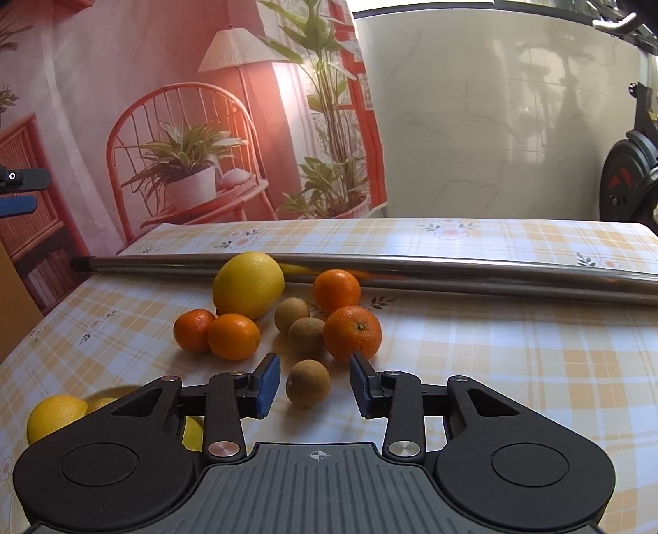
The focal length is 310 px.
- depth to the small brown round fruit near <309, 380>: 16.9 cm
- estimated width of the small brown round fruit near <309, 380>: 2.6 cm
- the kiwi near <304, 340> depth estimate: 20.5 cm
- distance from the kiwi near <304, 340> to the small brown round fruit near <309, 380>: 4.0 cm
